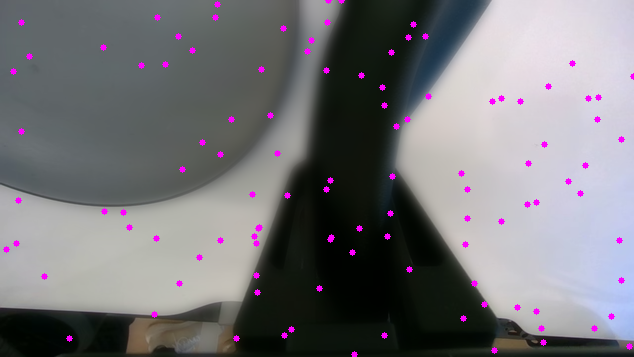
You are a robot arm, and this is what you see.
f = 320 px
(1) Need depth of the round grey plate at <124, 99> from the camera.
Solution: 188 millimetres
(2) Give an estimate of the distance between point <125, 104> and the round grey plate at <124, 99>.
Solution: 4 millimetres
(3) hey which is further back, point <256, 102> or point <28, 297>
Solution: point <28, 297>
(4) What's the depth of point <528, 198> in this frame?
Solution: 281 millimetres
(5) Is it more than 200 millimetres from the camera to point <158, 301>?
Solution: yes
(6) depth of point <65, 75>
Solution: 178 millimetres
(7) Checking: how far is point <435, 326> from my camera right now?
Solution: 60 millimetres
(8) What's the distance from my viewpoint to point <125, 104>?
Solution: 189 millimetres
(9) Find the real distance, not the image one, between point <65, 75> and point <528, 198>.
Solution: 350 millimetres
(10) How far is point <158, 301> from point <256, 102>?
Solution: 192 millimetres
